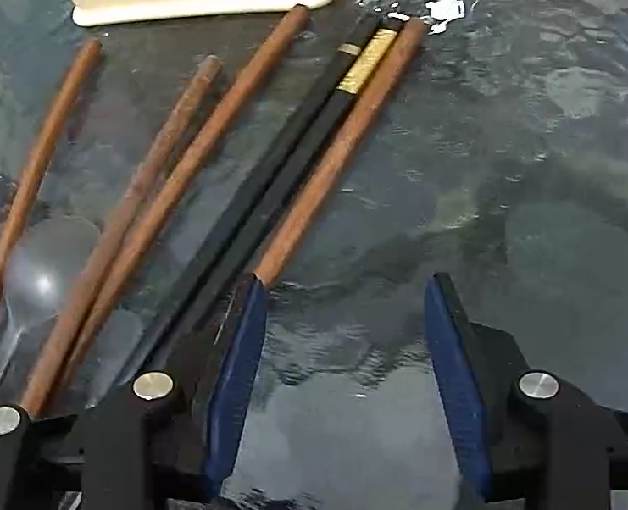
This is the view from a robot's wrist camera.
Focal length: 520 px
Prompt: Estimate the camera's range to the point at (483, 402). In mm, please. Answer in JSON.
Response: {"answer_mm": 75}

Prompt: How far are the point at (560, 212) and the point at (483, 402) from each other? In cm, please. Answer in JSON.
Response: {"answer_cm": 8.8}

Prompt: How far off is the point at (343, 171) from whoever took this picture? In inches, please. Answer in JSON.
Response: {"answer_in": 6.3}

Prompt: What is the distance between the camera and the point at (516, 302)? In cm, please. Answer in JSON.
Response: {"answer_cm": 13.4}

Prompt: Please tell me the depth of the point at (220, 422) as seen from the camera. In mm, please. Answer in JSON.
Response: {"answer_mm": 80}

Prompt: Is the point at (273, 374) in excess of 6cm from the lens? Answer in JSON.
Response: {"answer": true}

